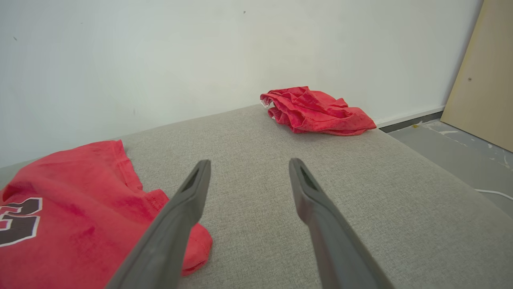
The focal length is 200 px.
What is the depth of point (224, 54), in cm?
57.4
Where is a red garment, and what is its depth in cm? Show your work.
Location: (307, 109)
Edge pixels: (270, 108), (364, 113)
Size in the image = sqrt((364 - 270)^2 + (113 - 108)^2) = 94 px
Actual size ≈ 16.3 cm
Distance = focal length * actual size / size in the image = 200 * 16.3 / 94 = 34.7 cm
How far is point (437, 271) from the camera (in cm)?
15.4
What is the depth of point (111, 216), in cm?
20.5
